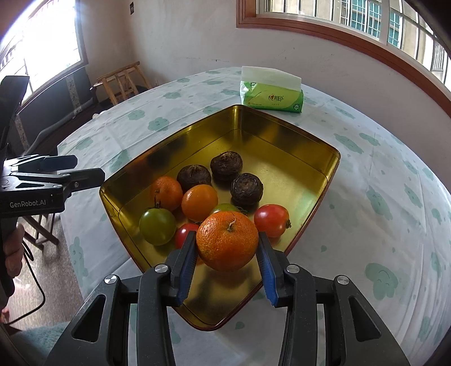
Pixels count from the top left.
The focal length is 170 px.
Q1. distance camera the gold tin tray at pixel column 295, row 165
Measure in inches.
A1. 9.1 inches

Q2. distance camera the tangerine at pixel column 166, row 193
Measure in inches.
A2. 6.6 inches

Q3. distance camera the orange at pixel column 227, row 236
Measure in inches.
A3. 3.8 inches

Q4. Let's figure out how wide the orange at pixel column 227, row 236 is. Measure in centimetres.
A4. 3.8 centimetres

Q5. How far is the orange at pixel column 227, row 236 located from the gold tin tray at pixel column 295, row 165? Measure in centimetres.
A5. 17.6 centimetres

